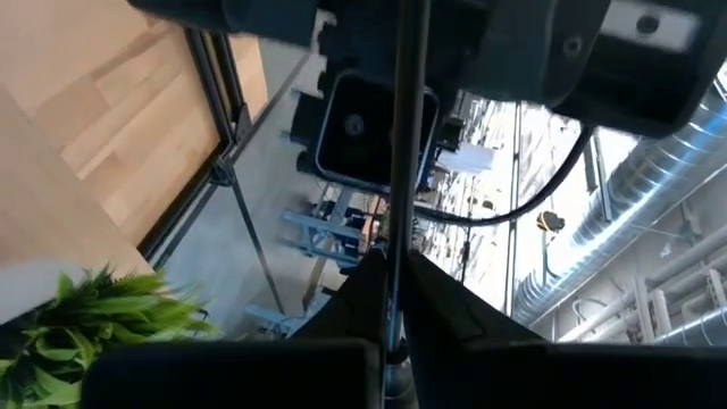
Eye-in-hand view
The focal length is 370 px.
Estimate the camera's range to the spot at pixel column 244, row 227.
It's 2.9 m away.

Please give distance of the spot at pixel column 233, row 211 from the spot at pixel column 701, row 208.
Approximately 3.1 m.

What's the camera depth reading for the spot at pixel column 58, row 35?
It's 0.4 m away.

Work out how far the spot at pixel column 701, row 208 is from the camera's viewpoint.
Approximately 2.3 m.

